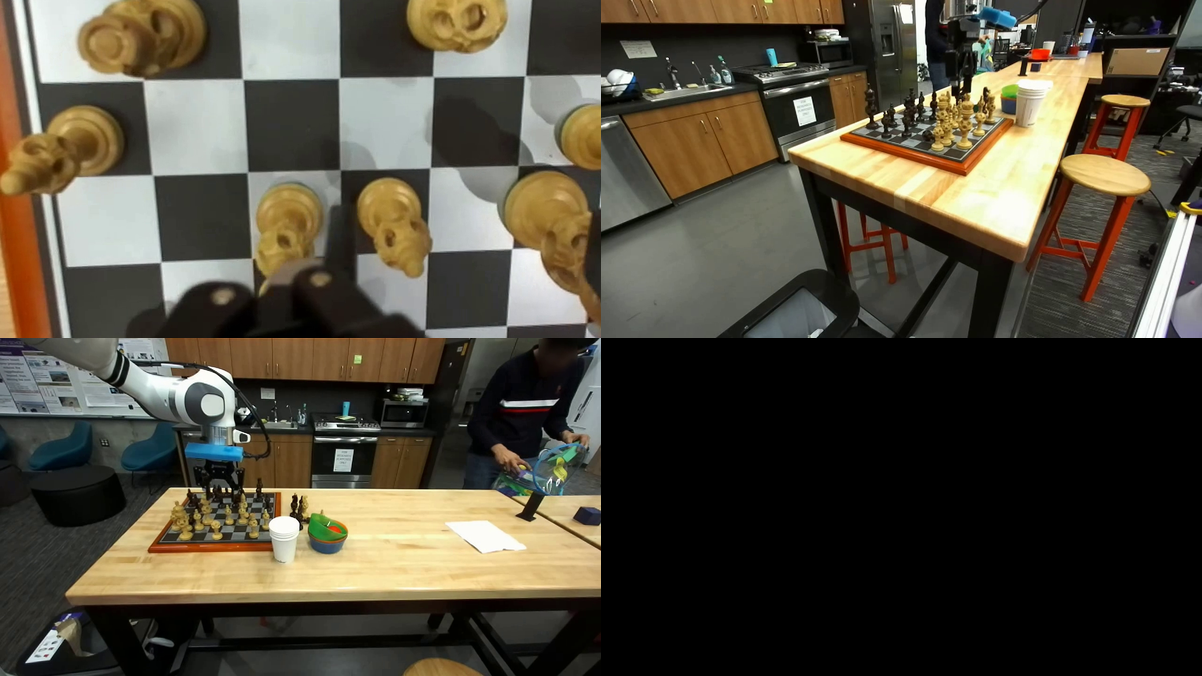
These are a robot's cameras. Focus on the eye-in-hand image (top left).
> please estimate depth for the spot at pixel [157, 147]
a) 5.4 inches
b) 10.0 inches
b)
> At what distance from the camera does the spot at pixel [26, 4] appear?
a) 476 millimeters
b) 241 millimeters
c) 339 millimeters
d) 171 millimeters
b)
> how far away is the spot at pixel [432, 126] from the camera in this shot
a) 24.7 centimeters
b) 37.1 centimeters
a)
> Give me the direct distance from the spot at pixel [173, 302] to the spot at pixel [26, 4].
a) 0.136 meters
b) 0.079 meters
a)
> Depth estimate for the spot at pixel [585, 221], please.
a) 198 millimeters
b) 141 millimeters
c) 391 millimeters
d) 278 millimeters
a)
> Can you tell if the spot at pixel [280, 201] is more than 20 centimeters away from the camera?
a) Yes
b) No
a)
